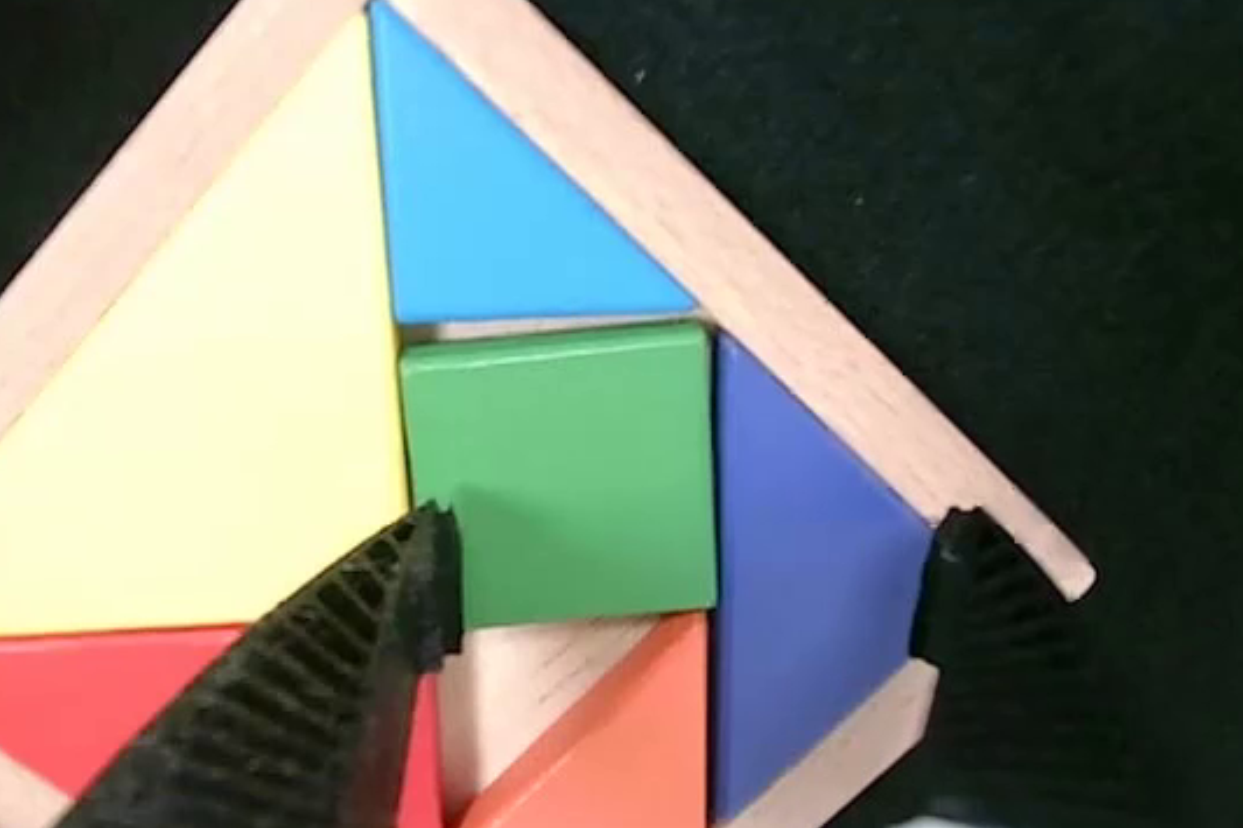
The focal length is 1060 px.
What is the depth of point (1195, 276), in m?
0.14
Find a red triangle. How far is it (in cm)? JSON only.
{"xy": [29, 691], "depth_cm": 13.1}
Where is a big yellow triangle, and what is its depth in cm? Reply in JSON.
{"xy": [194, 414], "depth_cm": 12.7}
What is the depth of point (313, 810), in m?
0.08
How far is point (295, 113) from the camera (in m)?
0.12
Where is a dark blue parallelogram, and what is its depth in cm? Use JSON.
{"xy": [801, 577], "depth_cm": 13.8}
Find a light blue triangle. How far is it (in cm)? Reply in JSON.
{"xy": [483, 206], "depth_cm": 12.3}
